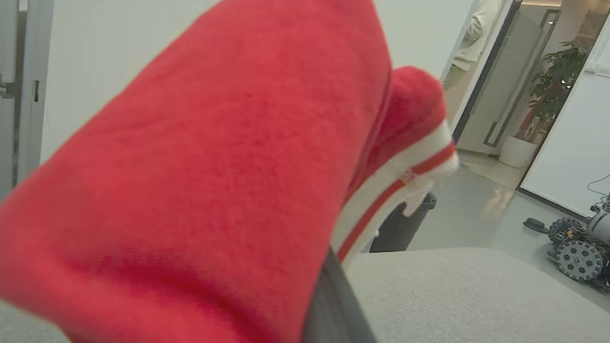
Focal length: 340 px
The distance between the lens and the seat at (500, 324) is 0.53 metres.
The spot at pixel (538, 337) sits 0.54 metres from the camera.
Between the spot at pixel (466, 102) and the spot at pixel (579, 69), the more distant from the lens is the spot at pixel (466, 102).
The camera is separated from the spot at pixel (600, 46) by 3.05 metres.
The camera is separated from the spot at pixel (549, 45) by 3.68 metres.
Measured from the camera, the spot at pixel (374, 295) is 0.49 metres away.
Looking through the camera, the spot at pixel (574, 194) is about 3.05 metres away.
